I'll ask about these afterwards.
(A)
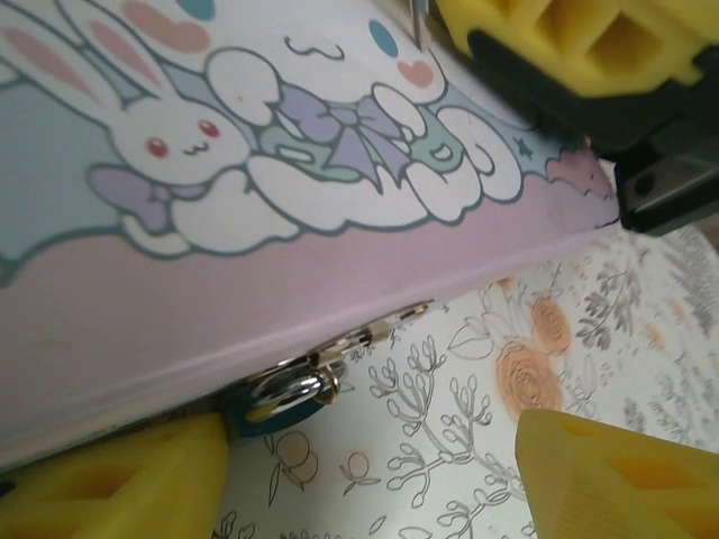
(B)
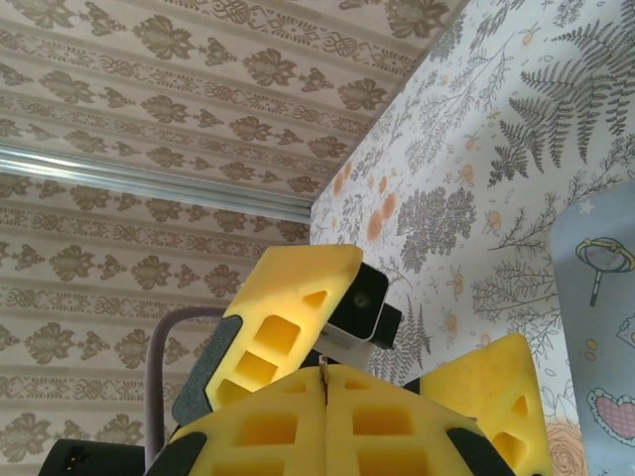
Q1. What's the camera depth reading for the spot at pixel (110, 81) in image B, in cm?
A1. 55.1 cm

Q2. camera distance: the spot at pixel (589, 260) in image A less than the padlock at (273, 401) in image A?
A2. Nope

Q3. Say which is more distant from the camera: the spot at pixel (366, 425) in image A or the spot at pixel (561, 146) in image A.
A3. The spot at pixel (366, 425) in image A

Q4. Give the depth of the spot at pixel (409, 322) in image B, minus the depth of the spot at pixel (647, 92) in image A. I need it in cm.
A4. 31.8 cm

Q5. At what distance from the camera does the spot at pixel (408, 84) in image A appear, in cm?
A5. 7.1 cm

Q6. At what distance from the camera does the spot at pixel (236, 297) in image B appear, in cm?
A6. 11.3 cm

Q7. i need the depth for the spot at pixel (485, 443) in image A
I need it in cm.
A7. 15.2 cm

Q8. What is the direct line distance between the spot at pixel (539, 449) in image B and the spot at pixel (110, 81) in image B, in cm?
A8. 63.9 cm

